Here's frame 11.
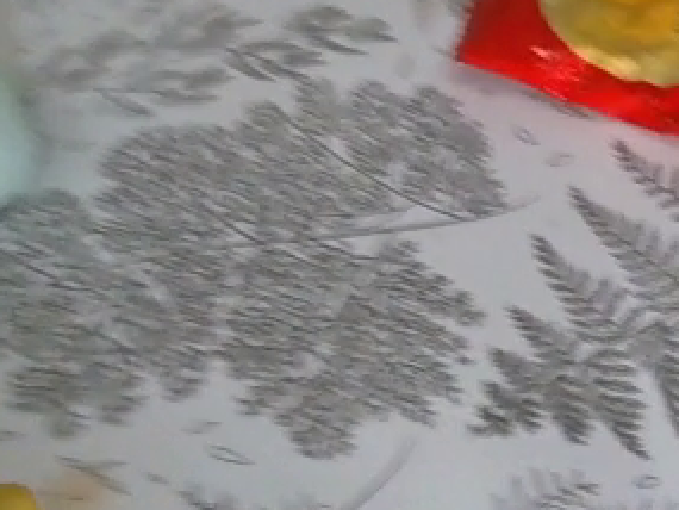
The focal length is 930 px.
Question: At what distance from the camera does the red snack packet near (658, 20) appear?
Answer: 245 millimetres

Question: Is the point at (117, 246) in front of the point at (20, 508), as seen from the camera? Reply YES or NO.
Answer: NO

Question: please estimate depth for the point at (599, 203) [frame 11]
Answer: 240 millimetres

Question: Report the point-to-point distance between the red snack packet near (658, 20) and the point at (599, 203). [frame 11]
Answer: 55 millimetres

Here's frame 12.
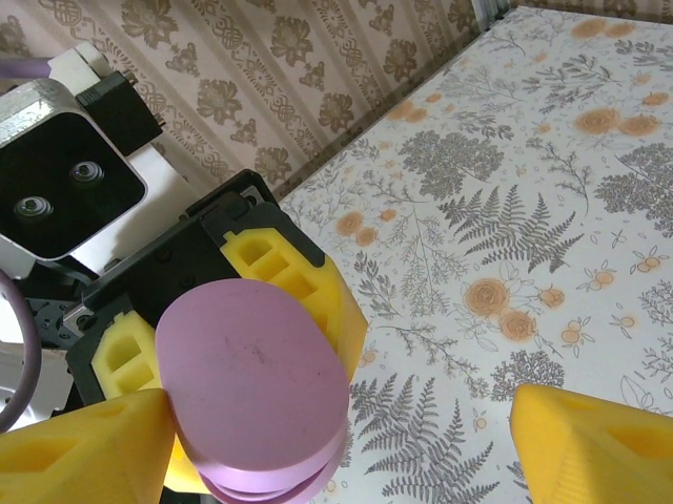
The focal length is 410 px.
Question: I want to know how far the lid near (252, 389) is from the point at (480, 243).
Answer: 380 millimetres

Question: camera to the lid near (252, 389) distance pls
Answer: 93 millimetres

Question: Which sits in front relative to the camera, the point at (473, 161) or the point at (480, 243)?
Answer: the point at (480, 243)

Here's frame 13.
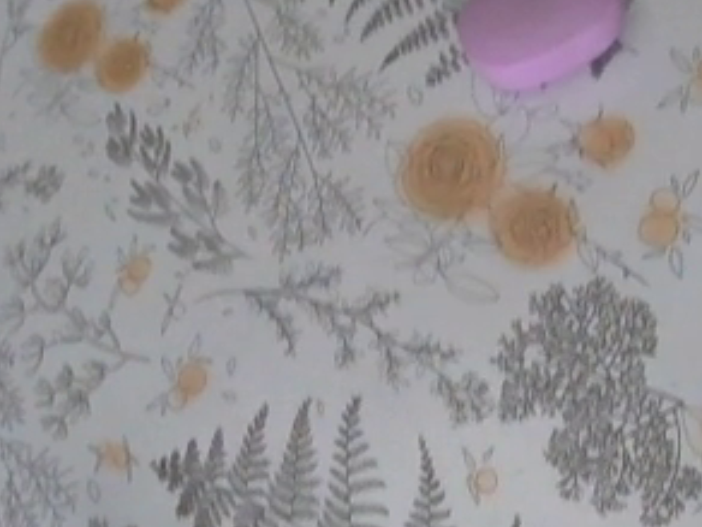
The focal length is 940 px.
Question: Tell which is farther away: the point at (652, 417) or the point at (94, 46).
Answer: the point at (94, 46)

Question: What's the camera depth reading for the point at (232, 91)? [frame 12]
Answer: 615 millimetres

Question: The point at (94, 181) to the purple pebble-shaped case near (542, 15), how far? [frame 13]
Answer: 211 millimetres

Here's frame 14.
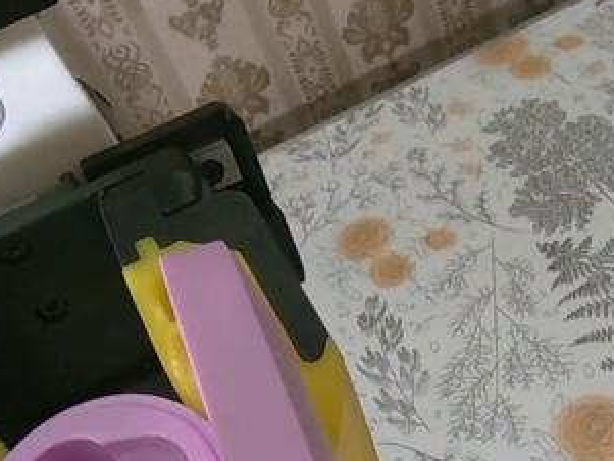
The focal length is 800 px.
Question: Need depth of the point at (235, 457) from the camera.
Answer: 74 millimetres

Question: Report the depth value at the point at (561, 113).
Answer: 579 millimetres

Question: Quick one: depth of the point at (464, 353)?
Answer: 455 millimetres

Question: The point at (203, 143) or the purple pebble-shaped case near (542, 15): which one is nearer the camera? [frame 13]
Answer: the purple pebble-shaped case near (542, 15)

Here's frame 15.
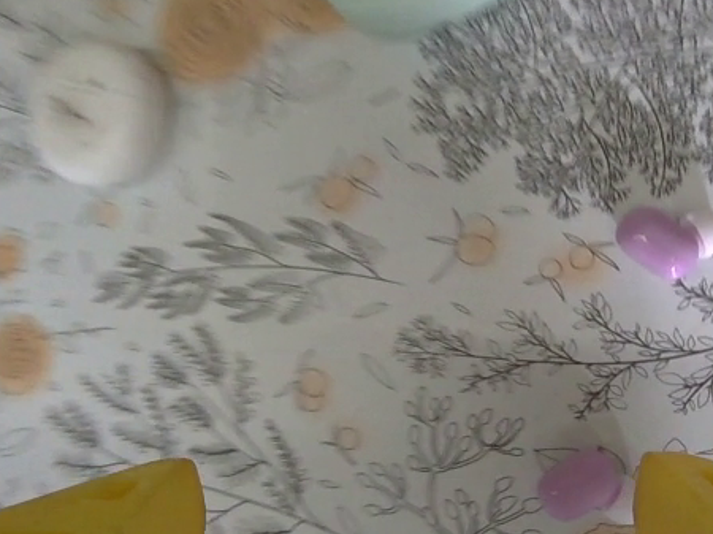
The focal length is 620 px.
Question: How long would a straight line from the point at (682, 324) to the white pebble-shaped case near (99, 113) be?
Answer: 188 millimetres

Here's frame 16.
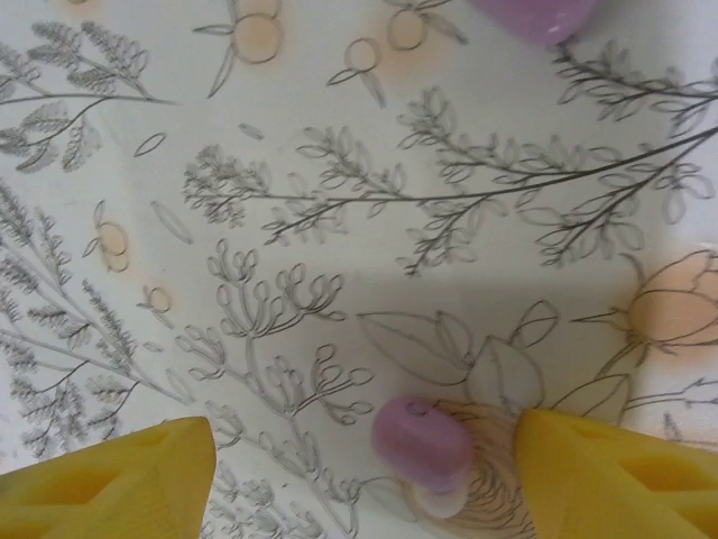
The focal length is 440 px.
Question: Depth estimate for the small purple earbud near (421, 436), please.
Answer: 92 millimetres

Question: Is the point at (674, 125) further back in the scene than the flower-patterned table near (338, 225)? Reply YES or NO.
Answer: NO

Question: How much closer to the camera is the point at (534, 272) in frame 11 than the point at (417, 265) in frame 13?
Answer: 115 millimetres

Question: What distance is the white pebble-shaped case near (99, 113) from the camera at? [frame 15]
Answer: 205 millimetres

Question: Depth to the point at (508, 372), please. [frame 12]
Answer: 345 millimetres

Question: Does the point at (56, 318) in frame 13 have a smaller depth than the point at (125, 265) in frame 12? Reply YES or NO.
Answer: NO

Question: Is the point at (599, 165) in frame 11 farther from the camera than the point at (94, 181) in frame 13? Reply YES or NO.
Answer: NO

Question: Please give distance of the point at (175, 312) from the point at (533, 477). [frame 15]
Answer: 128 millimetres

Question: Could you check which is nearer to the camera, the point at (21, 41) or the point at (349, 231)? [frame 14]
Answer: the point at (21, 41)

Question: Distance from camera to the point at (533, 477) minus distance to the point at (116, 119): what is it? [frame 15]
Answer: -31 millimetres

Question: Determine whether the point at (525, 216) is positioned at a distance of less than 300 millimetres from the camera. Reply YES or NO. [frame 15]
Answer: YES

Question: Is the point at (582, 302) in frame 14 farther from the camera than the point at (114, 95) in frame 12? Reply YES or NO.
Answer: YES

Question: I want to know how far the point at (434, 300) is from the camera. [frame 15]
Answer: 185 millimetres

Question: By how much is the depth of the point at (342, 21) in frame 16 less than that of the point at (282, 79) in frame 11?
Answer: 193 millimetres

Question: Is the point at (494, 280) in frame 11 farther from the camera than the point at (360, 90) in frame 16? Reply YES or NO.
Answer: YES

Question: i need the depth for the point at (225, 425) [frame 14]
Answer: 76 millimetres

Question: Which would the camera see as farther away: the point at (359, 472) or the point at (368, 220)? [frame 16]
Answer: the point at (359, 472)

